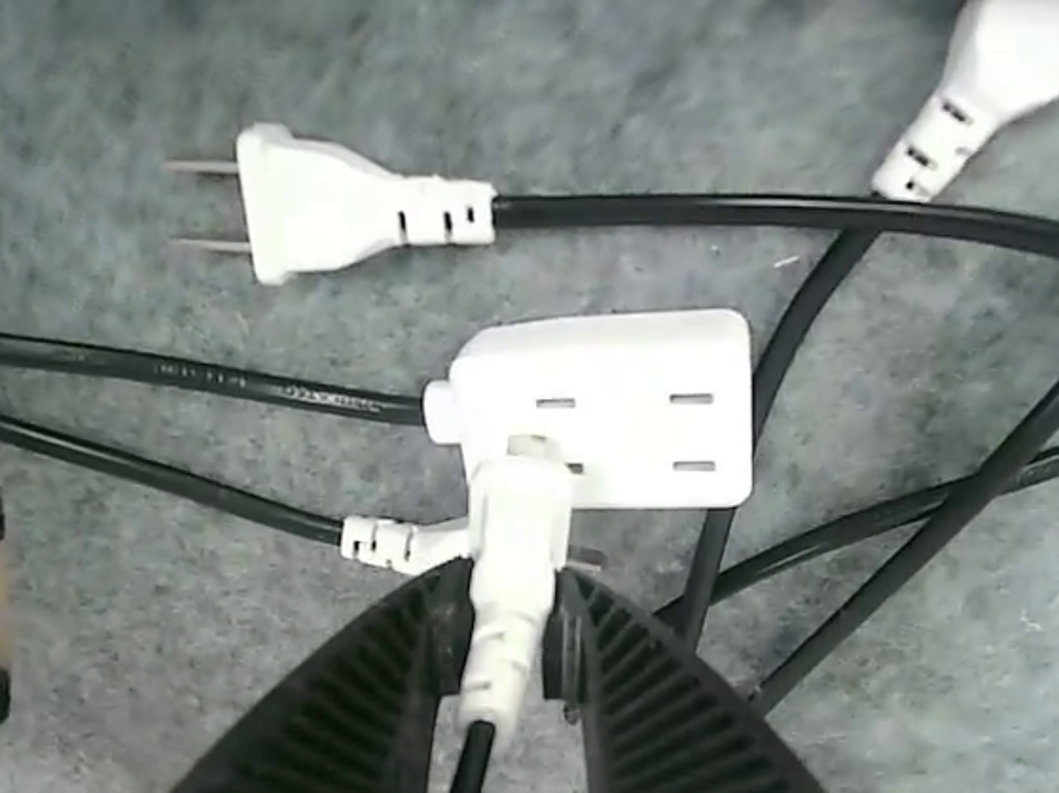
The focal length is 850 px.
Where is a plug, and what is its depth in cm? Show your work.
Location: (514, 549)
Opposite edges: (471, 598), (553, 602)
Apparent span = sqrt((553 - 471)^2 + (602 - 598)^2) = 82 px
Physical span ≈ 1.2 cm
Distance = focal length * physical span / apparent span = 850 * 1.2 / 82 = 12.4 cm
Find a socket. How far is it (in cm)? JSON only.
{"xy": [603, 405], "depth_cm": 14.6}
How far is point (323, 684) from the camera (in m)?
0.101
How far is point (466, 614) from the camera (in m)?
0.122
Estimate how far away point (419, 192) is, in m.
0.141
